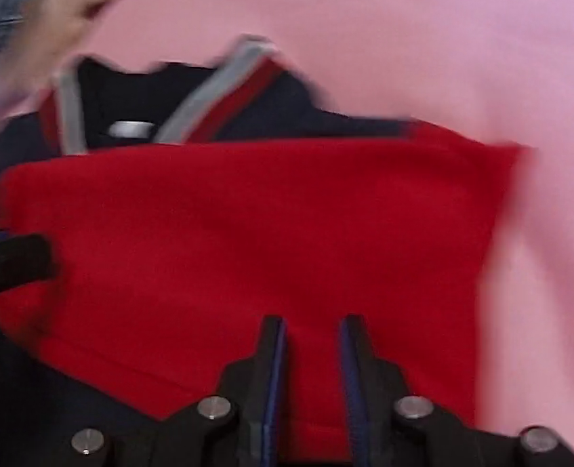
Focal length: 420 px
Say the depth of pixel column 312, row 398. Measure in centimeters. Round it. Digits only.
11
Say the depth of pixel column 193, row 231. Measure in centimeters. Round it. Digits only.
15
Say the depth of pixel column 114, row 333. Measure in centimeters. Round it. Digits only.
14
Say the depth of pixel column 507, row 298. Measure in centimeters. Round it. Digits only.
12
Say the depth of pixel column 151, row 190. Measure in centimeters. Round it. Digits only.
16
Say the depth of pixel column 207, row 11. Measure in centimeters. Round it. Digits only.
25
